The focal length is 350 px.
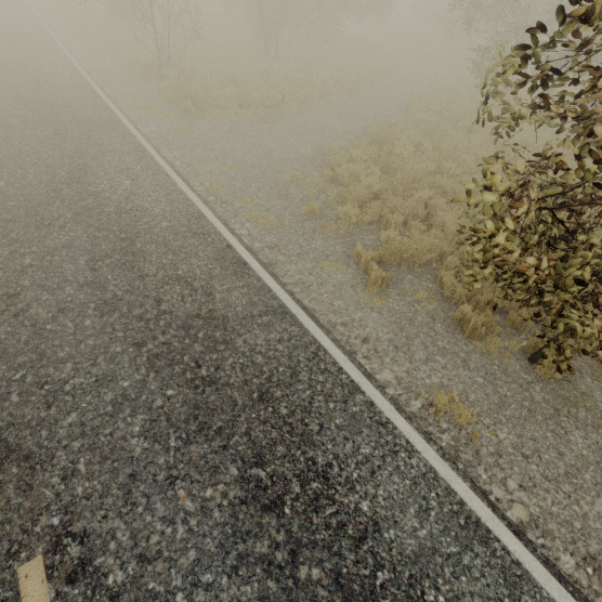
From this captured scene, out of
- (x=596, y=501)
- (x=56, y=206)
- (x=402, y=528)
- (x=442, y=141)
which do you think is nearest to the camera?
(x=402, y=528)

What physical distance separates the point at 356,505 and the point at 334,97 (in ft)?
53.1

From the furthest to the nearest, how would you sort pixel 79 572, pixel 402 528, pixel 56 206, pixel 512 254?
pixel 56 206 → pixel 402 528 → pixel 79 572 → pixel 512 254

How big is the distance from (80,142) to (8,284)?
211 inches

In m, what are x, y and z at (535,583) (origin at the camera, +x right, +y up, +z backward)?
(2.15, -2.58, -3.30)

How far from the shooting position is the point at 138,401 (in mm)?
3994

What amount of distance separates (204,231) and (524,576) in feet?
21.0

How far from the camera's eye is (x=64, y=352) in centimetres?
432

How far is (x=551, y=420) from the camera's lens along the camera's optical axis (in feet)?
15.4

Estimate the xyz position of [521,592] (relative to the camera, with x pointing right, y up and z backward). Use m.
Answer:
(1.98, -2.61, -3.23)

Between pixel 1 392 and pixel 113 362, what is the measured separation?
3.68 feet

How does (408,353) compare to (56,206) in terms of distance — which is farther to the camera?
(56,206)

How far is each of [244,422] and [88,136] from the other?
894 centimetres

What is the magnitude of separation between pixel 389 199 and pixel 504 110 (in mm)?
5472

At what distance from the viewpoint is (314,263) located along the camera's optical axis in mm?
6500

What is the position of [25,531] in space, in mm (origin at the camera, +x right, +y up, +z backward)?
(-2379, -1979, -3068)

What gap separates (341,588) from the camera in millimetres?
3064

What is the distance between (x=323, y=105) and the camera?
46.5 feet

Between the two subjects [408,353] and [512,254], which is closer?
[512,254]

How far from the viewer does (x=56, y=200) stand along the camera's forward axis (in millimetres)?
6603

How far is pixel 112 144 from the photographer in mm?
8719

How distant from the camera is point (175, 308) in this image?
5065 millimetres
